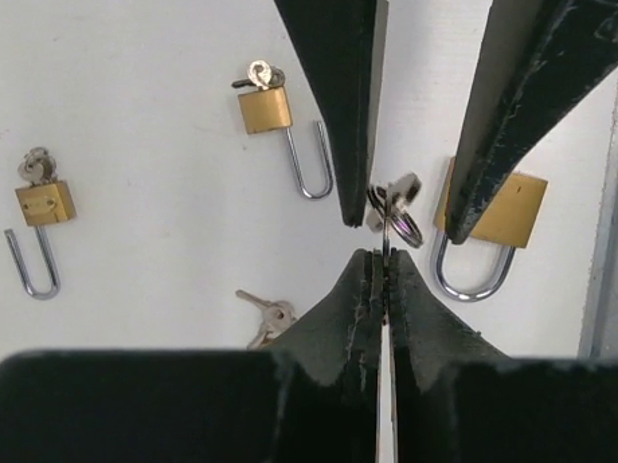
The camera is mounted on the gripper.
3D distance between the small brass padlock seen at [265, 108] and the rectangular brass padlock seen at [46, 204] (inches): 6.1
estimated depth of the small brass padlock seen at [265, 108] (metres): 0.334
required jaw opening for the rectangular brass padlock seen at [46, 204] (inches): 1.2
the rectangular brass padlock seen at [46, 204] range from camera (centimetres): 33.7
